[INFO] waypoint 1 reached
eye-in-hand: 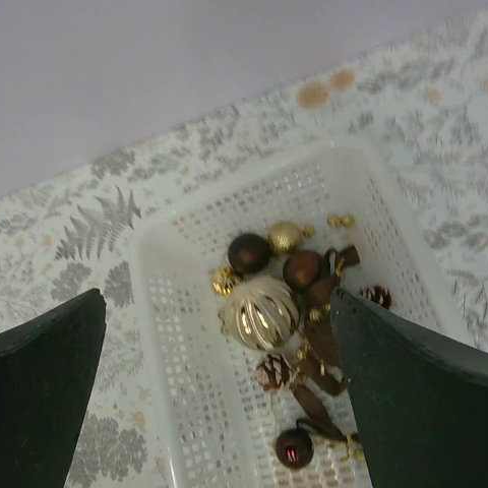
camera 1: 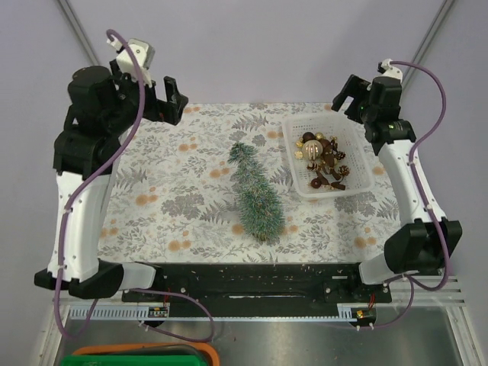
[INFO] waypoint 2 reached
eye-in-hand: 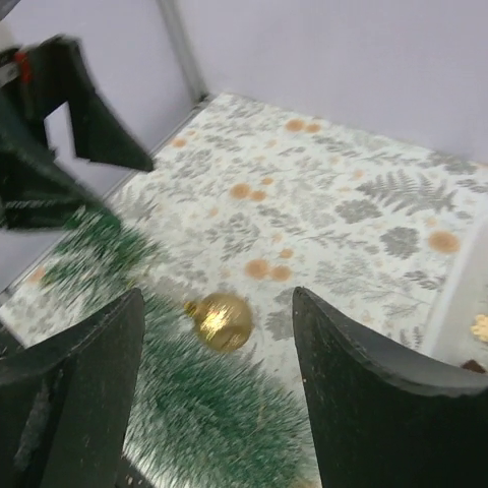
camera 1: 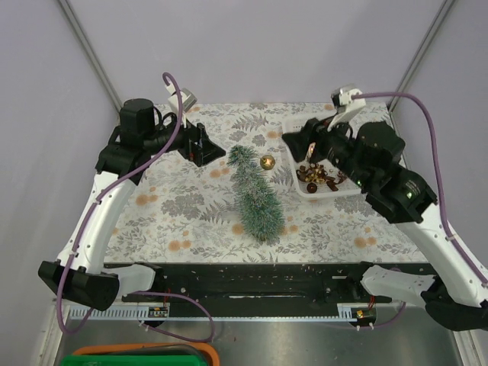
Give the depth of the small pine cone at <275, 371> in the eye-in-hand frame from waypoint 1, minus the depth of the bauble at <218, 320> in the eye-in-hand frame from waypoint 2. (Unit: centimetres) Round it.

16 cm

